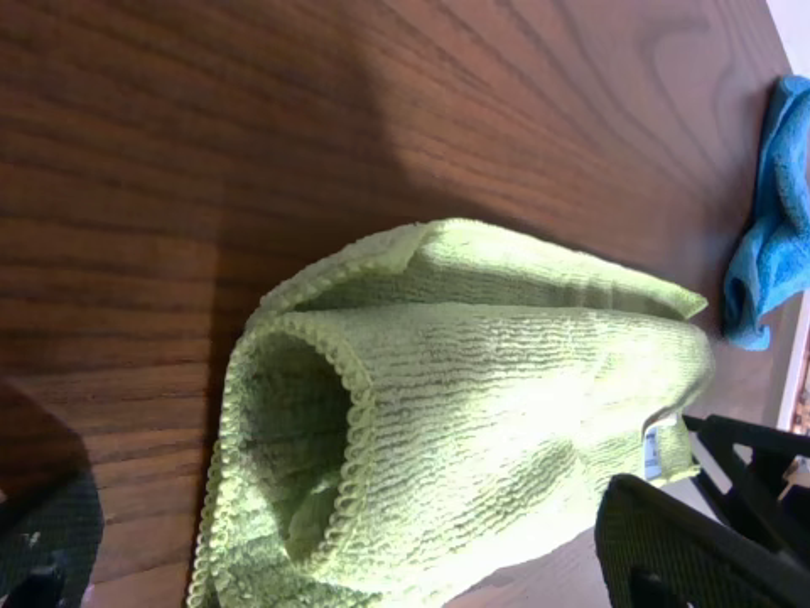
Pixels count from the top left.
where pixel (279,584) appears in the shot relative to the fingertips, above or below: below
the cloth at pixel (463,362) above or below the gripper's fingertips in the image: above
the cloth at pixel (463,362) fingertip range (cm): 4
